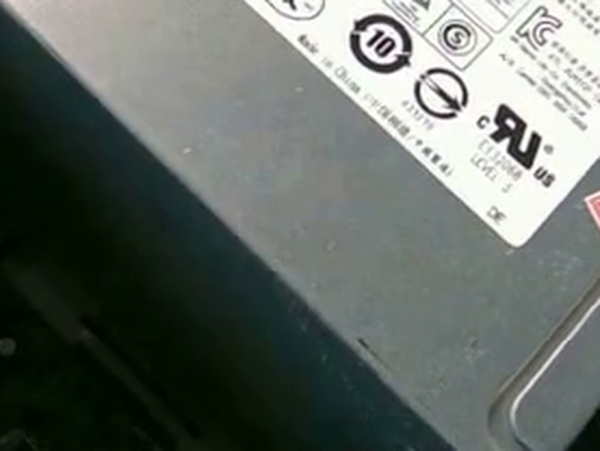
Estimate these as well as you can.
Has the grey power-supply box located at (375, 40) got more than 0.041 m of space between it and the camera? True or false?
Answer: true
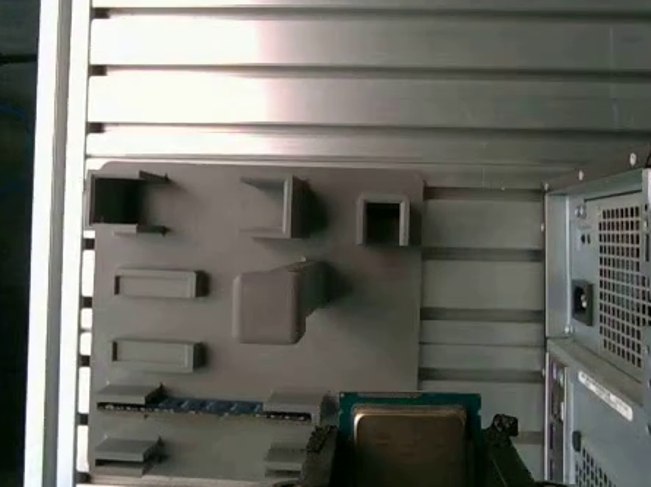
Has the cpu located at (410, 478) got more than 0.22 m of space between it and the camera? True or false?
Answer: false
